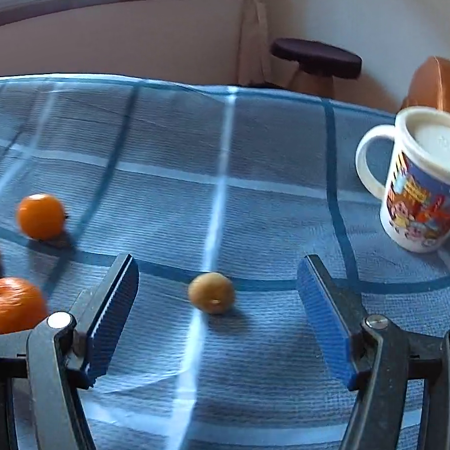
Should I tell a person facing the camera to turn to their right from the oranges to find the lidded cartoon mug? -> No.
Hit the lidded cartoon mug sideways toward the farthest side edge of the frame. Which way is that, left or right? -> Left.
If the oranges and the brown fruit @ 211,292 are sorted by x with reverse=False, which ends up last, the brown fruit @ 211,292 or the oranges? -> The brown fruit.
